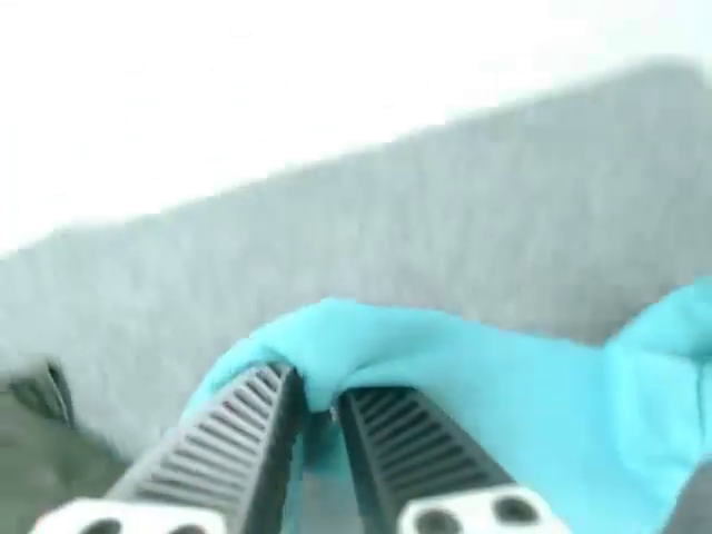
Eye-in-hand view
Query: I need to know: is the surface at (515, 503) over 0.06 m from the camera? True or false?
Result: True.
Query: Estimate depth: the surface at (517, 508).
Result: Close to 0.075 m.
